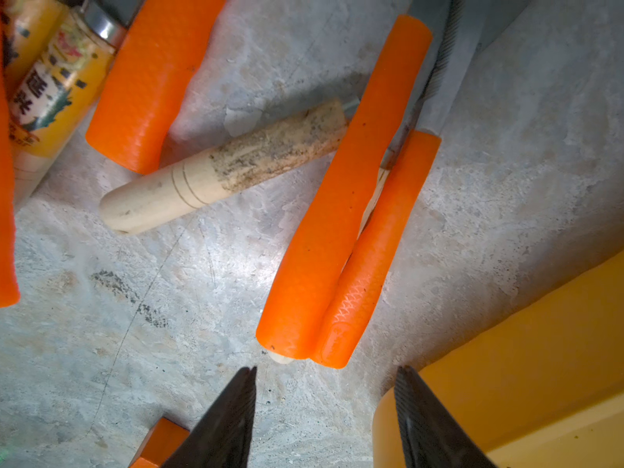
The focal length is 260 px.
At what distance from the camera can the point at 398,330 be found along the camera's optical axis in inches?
7.06

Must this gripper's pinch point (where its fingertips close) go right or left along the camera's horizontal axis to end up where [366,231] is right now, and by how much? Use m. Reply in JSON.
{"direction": "right", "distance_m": 0.024}

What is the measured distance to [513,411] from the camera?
11.7cm

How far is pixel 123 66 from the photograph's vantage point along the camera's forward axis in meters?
0.114

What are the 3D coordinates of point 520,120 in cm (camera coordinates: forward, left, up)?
(12.3, -10.0, 5.1)

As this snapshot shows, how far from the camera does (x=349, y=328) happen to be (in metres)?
0.144

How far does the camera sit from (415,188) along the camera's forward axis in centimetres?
12.7

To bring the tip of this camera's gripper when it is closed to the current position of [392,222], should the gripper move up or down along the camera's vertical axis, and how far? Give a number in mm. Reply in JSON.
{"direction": "up", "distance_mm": 55}

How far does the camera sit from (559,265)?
0.495 feet

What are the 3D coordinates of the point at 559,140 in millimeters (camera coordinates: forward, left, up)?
(125, -122, 43)

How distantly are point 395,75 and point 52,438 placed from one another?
0.405 meters

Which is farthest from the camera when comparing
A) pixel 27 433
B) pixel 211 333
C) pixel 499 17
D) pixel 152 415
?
pixel 27 433

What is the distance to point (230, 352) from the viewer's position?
20.0 cm

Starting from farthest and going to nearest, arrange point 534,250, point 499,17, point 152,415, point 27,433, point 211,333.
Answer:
point 27,433
point 152,415
point 211,333
point 534,250
point 499,17

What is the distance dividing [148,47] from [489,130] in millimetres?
157

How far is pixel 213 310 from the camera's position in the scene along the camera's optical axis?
0.605ft

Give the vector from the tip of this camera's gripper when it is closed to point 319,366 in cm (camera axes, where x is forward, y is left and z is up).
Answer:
(10.3, -0.2, -4.3)

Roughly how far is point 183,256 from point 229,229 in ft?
0.122

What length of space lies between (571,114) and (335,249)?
0.417 ft

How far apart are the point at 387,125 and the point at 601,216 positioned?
13.6cm

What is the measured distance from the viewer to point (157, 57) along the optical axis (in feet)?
0.363

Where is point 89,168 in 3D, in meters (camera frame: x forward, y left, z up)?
(0.150, 0.124, 0.034)

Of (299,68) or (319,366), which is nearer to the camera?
(299,68)

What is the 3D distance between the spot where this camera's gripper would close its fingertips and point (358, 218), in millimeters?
62

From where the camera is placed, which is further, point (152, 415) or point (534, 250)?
point (152, 415)

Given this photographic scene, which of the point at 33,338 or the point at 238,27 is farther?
the point at 33,338

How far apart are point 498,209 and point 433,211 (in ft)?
0.115
